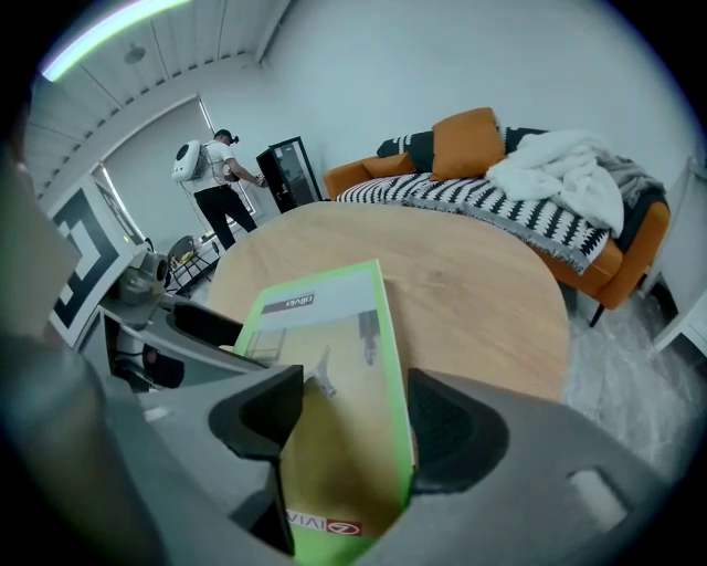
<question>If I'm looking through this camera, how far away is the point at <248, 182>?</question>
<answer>210cm</answer>
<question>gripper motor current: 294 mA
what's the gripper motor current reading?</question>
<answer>294 mA</answer>
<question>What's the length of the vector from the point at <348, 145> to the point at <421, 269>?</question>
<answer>200cm</answer>
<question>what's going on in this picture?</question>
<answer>A gripper is around a green-edged box or book at a round wooden table, with a sofa and someone wearing a white backpack-like unit in the background.</answer>
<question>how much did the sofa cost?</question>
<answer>Can't tell the sofa's price from a photo.</answer>
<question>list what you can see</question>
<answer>Gripper jaws, a green-edged box or book, a round wooden table, an orange sofa with cushions and blankets, a person, a dark cabinet-like object and a ceiling light.</answer>
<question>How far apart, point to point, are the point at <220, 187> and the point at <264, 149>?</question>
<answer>138cm</answer>
